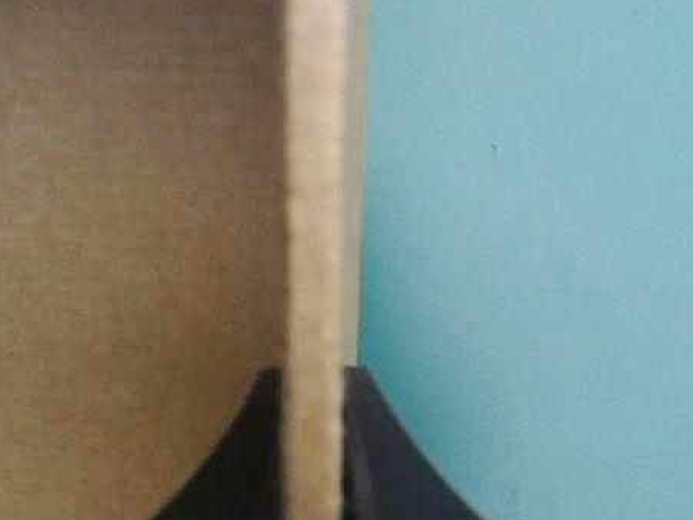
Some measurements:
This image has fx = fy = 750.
Query: Is it pixel (230,419) or pixel (612,3) that's farther from the camera?
Result: pixel (612,3)
Query: Length of the straight line joining pixel (100,474) and pixel (69,133) in millimetres? Just the number.
Result: 79
Query: Straight-line distance, pixel (230,419) to pixel (692,315) in millimetres? Just the number.
Result: 231
Query: Can you tell how far pixel (100,474) is from the camera in millimetres? Just the number.
Result: 176
